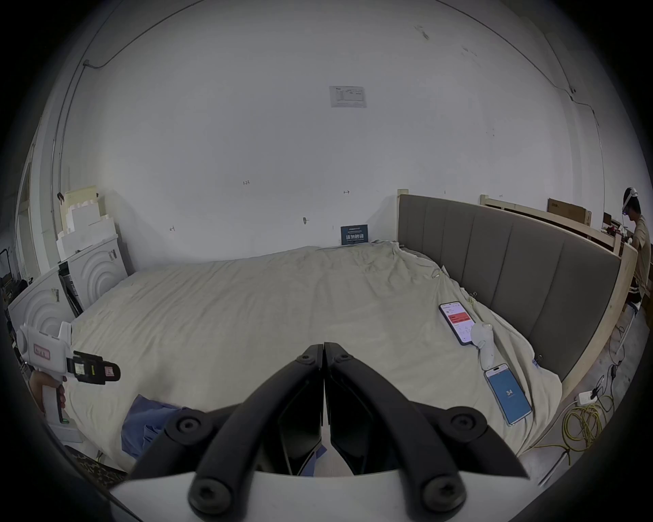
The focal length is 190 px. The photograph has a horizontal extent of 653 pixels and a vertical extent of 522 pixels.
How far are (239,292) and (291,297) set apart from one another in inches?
9.21

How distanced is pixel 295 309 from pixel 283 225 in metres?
0.712

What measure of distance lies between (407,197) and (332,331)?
84.4cm

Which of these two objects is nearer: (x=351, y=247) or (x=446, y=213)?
(x=446, y=213)

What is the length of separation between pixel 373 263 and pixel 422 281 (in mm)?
262

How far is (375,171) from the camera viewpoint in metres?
1.104

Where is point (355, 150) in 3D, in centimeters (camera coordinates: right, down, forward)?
(17.5, -68.1, 104.7)

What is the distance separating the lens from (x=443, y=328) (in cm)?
44.1

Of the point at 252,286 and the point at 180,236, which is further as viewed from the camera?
the point at 180,236

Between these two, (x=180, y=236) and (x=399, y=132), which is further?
(x=180, y=236)

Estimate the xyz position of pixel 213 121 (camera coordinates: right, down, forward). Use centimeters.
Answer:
(-72.2, -89.5, 87.9)

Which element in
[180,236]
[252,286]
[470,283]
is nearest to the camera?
[470,283]

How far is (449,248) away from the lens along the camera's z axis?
64.1 cm

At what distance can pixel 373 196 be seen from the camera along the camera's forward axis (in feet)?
3.809

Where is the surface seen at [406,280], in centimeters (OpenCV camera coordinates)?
(29.7, 7.2, 68.4)

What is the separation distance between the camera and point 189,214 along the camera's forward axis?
42.62 inches

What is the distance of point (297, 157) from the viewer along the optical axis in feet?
3.403

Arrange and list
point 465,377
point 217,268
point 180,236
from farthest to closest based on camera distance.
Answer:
1. point 180,236
2. point 217,268
3. point 465,377

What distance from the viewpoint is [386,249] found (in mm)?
1021

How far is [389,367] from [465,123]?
1.716 metres

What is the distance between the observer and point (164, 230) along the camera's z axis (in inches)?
43.01

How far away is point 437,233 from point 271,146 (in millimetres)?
1016

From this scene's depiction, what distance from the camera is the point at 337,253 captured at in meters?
1.066
